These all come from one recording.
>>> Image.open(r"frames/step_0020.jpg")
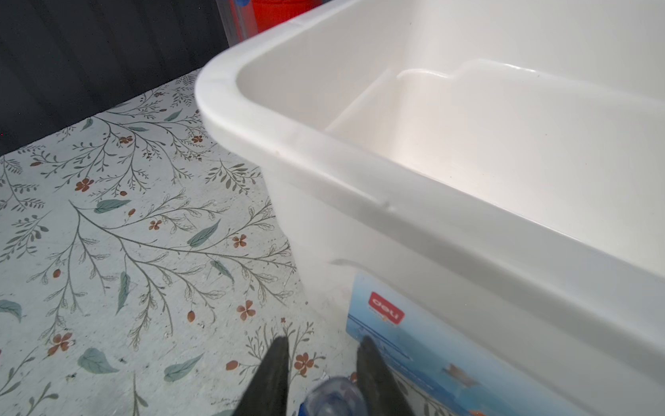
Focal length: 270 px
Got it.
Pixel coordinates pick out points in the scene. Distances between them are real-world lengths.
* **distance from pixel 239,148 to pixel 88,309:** 9.1 inches
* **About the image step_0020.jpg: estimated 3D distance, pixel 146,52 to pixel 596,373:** 22.6 inches
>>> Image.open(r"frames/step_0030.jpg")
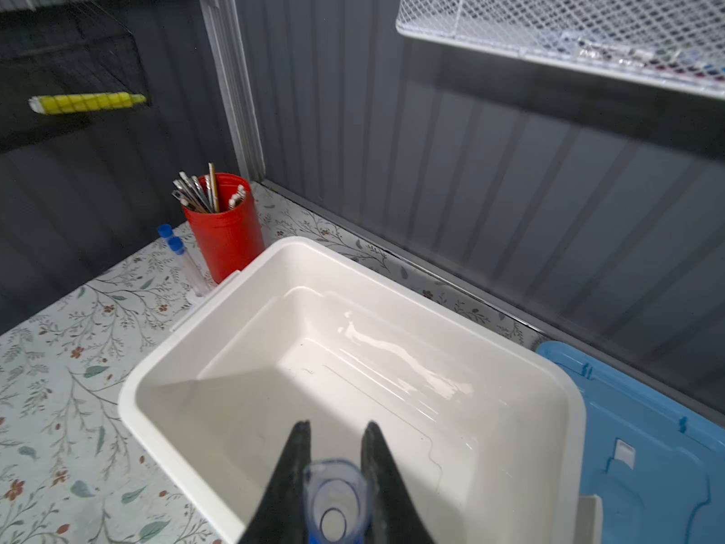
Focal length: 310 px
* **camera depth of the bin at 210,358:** 12.4 inches
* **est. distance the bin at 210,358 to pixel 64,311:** 14.6 inches
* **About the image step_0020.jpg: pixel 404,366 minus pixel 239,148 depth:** 3.4 inches
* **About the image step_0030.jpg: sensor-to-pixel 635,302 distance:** 17.6 inches
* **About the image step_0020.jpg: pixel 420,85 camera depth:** 10.1 inches
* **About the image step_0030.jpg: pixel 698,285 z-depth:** 15.5 inches
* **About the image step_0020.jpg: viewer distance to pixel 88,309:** 8.1 inches
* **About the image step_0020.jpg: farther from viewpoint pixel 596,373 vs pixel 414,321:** Pixel 414,321
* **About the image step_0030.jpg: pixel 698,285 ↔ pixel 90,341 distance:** 32.4 inches
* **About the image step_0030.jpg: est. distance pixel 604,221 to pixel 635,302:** 4.8 inches
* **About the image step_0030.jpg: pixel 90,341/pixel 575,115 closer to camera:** Pixel 575,115
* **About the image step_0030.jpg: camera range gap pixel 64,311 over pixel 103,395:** 3.0 inches
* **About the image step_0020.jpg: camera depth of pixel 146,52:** 16.3 inches
